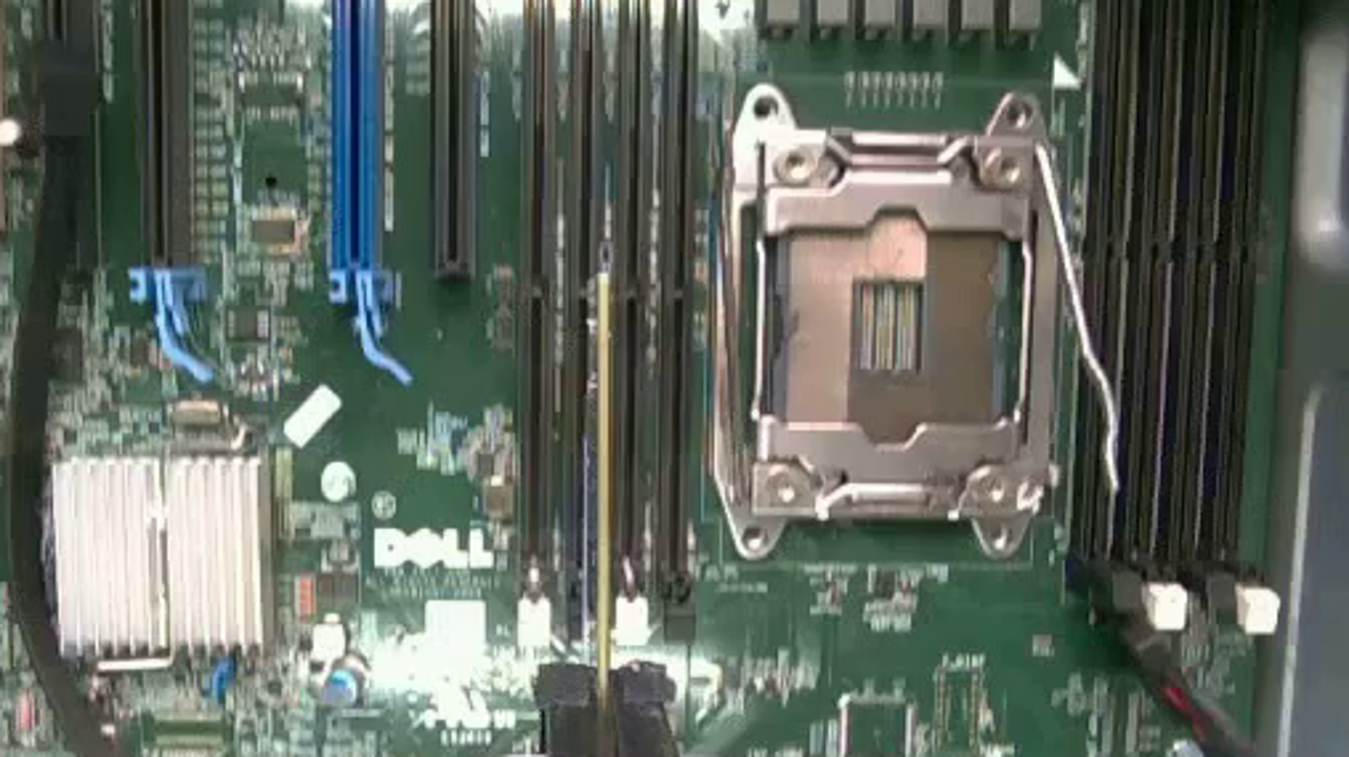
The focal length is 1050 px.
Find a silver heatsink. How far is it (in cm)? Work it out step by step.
Pixel: (163, 569)
Endpoints: (57, 557), (266, 557)
Apparent size = 266 - 57 = 209 px
Actual size ≈ 4.6 cm
Depth = focal length * actual size / apparent size = 1050 * 4.6 / 209 = 23.1 cm
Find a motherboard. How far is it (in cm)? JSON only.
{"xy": [681, 208], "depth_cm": 23.6}
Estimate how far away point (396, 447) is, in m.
0.235
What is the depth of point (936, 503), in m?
0.235
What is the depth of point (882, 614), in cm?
23.7
